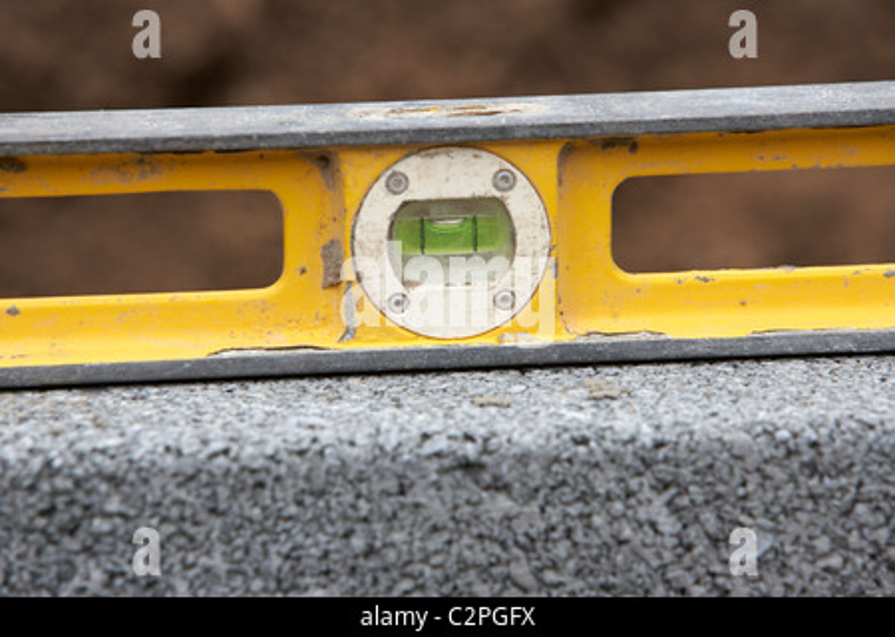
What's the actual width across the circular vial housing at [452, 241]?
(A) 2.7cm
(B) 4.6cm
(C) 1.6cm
(B)
